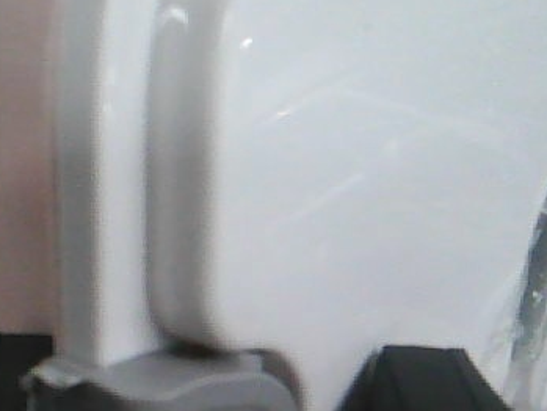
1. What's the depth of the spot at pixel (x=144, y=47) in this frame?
3.3 in
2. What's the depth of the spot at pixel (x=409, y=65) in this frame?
4.3 in
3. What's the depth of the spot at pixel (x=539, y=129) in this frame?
5.6 in
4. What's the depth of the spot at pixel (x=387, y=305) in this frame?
4.6 in
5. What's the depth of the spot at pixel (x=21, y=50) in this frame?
3.6 in
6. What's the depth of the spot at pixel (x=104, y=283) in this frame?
3.4 in
